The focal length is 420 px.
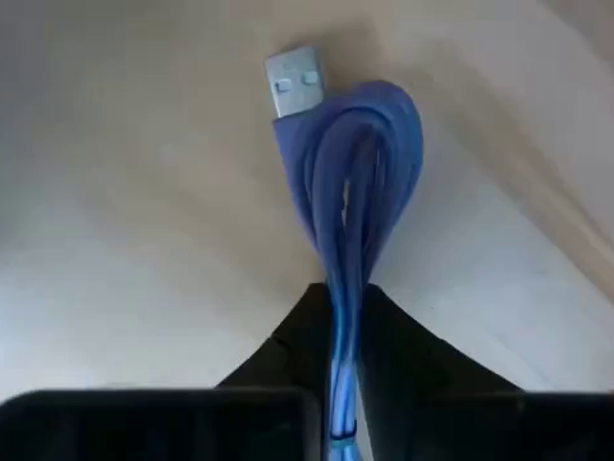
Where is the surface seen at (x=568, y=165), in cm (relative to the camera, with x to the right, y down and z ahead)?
(7.2, -1.8, 11.1)

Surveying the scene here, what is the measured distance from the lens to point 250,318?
135 millimetres

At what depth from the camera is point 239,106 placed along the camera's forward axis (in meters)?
0.107

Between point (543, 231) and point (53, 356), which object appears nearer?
point (543, 231)

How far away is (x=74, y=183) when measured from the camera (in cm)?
11.7

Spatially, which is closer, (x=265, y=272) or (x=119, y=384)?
(x=265, y=272)

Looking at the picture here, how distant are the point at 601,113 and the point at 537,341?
0.242 feet

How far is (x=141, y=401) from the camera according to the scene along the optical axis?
3.4 cm

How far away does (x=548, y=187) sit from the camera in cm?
11.4

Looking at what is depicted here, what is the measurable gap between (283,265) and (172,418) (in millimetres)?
92

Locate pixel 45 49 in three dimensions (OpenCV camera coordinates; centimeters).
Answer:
(-6.5, -4.5, 10.3)

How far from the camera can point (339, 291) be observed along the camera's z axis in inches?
3.85

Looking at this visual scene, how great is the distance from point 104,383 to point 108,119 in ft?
0.310

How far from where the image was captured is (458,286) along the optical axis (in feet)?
0.418

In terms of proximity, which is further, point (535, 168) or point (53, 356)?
point (53, 356)

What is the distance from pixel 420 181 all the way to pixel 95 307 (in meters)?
0.109

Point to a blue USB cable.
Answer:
(348, 192)

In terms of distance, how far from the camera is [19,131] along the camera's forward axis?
4.38 inches
